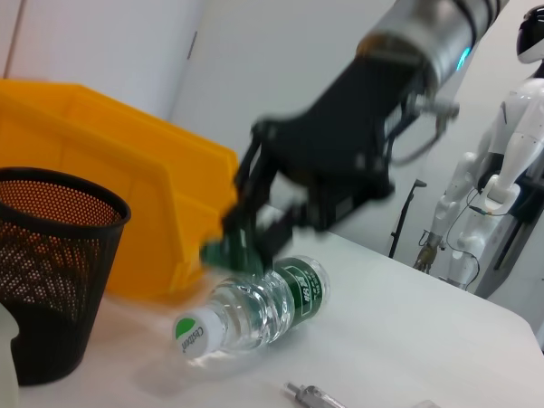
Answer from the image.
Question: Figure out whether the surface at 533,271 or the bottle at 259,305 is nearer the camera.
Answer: bottle at 259,305

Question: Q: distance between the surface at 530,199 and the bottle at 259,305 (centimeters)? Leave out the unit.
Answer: 173.3

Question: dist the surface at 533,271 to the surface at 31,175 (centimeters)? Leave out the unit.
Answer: 192.6

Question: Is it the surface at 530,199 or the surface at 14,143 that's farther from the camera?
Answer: surface at 530,199

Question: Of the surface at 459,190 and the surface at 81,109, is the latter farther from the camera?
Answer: No.

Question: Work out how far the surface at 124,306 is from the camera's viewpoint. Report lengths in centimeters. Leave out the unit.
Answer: 43.2

